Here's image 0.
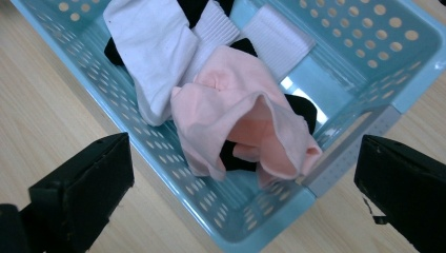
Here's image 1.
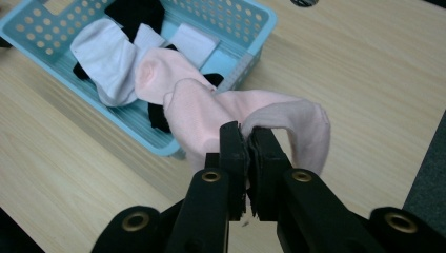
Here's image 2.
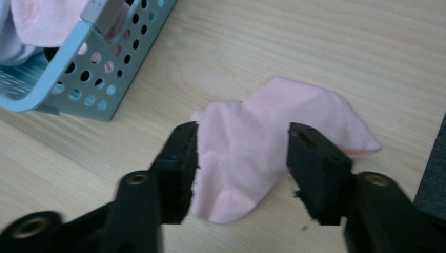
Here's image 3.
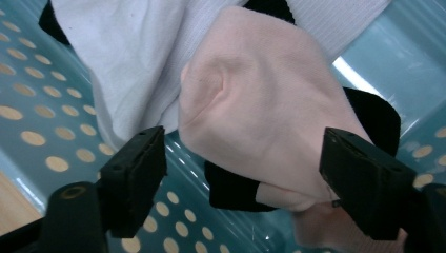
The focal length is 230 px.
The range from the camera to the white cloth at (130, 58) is 123 millimetres.
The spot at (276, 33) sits 108 millimetres from the camera.
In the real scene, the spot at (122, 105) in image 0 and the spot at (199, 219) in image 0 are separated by 113 millimetres, point to point.
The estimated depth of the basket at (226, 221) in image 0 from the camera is 176 millimetres.
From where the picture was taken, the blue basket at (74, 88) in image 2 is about 156 millimetres away.
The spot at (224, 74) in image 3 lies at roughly 110 millimetres from the camera.
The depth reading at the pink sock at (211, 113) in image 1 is 123 millimetres.
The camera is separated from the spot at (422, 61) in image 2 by 182 millimetres.
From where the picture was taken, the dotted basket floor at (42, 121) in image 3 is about 106 millimetres away.
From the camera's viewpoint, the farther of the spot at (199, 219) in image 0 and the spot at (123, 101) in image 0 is the spot at (123, 101) in image 0.
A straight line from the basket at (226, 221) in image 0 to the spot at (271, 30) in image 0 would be 194 millimetres long.
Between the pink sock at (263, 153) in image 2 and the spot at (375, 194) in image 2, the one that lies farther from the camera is the pink sock at (263, 153) in image 2.
